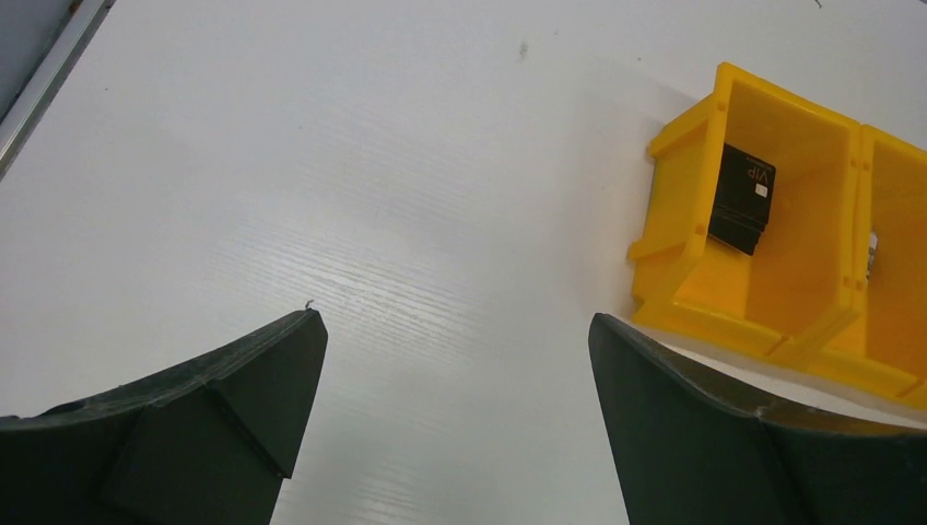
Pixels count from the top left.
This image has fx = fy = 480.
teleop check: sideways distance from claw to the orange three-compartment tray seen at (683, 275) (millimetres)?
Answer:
right 135 millimetres
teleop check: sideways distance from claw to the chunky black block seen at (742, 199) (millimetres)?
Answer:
right 218 millimetres
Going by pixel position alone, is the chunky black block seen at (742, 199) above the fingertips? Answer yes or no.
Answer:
yes
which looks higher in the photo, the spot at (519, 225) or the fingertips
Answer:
the spot at (519, 225)
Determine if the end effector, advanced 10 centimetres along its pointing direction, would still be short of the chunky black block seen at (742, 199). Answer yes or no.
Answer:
yes
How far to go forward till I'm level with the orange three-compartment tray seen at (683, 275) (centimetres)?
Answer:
10 centimetres
